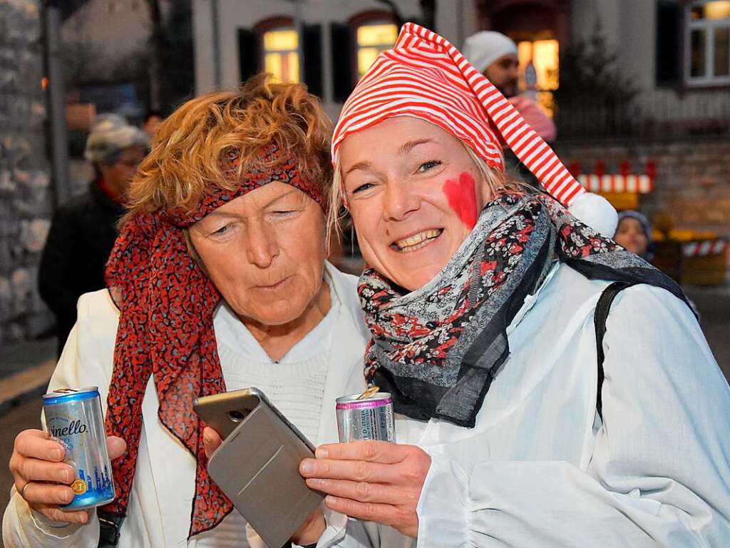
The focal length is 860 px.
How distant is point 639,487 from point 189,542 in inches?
44.4

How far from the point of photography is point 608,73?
11883 mm

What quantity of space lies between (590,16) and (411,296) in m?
11.0

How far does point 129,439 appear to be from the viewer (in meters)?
2.11

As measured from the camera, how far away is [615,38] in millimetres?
11805

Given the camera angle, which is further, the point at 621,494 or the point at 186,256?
the point at 186,256

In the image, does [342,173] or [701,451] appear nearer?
[701,451]

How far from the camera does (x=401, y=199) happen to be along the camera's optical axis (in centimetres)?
178

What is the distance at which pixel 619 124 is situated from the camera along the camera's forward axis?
12.0 meters

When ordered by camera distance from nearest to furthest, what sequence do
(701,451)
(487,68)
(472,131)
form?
(701,451), (472,131), (487,68)

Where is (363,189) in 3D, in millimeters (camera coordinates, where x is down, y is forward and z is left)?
(-184, 1864, 4)

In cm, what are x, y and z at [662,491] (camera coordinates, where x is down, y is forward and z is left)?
(36, 141, -49)

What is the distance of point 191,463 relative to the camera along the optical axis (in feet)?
7.00

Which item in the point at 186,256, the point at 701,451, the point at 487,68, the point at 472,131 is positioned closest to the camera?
the point at 701,451

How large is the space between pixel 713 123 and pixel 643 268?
11.5 meters

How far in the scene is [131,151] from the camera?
195 inches

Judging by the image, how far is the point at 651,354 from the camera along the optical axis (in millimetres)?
1455

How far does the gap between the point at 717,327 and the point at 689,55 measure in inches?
232

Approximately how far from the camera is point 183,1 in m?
9.62

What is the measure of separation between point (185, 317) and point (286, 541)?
2.45 feet

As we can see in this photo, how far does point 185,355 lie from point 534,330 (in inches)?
35.7

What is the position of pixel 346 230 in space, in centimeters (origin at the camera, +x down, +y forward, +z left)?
(-14, 284, 6)

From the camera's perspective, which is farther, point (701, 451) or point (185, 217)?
point (185, 217)
